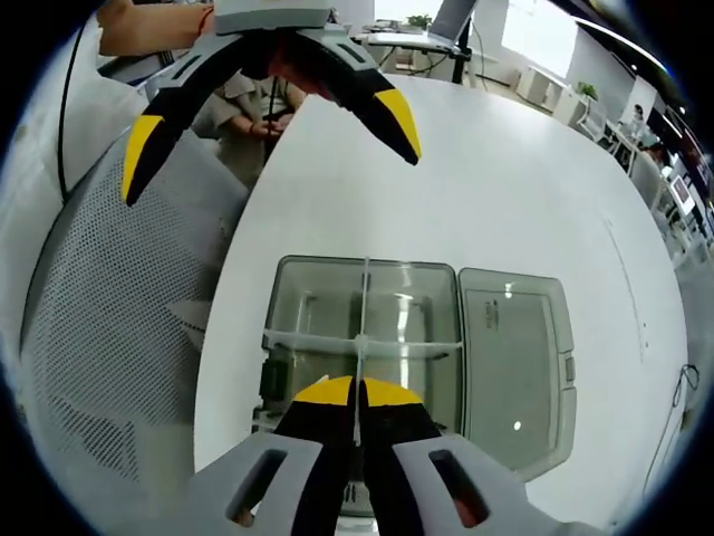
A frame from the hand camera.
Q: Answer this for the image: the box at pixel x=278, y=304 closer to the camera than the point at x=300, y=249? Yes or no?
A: yes
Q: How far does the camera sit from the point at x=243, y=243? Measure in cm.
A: Roughly 21.1 centimetres from the viewpoint.
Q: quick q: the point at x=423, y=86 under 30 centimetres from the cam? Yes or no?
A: no
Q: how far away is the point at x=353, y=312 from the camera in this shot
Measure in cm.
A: Maybe 17.7 centimetres.
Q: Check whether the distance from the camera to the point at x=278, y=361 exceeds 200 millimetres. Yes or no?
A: no
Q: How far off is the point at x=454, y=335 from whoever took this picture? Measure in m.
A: It's 0.135 metres away.
